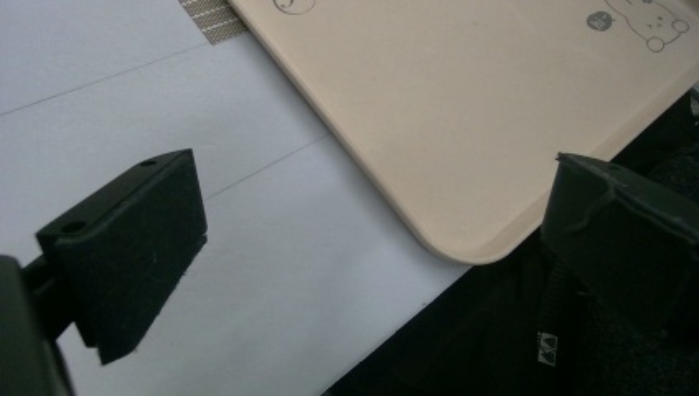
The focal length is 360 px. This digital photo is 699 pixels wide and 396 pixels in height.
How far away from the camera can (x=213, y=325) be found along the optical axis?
0.156m

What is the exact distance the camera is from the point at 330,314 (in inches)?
6.58

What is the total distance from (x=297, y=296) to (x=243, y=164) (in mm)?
75

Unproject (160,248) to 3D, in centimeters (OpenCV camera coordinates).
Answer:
(-3.9, 1.0, 7.4)

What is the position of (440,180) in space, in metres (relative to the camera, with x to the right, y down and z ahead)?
(0.052, -0.010, 0.206)

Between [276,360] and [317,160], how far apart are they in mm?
103

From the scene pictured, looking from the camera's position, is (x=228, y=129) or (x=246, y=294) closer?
(x=246, y=294)

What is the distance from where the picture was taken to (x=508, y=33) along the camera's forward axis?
0.270 meters

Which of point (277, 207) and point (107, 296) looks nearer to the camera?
point (107, 296)

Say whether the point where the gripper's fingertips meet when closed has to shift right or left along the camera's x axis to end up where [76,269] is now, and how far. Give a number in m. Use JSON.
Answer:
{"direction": "left", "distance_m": 0.048}

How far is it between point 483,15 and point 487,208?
0.163 metres

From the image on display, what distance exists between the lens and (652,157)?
0.250 m

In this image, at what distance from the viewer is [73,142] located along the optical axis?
17.7 centimetres

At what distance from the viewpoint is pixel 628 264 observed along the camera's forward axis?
0.067m

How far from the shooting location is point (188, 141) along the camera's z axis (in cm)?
18.9

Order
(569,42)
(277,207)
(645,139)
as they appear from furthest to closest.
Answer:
(569,42) > (645,139) > (277,207)

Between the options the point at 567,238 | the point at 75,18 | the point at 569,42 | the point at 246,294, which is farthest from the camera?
the point at 569,42

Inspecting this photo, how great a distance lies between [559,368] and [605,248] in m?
0.159

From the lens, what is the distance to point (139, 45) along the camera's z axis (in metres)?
0.208

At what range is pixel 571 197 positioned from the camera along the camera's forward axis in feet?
0.266

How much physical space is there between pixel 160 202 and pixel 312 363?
0.113m

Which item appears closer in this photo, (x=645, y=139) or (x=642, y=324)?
(x=642, y=324)

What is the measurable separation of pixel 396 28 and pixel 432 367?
0.214 m

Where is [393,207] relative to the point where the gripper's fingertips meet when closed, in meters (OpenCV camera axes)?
(0.019, 0.009, 0.085)

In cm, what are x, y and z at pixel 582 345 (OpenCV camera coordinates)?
(12.8, 8.1, 19.5)

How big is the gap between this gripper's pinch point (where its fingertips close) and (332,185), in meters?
0.089

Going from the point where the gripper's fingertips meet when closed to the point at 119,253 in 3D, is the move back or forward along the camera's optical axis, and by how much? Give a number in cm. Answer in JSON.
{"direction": "back", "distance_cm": 4.5}
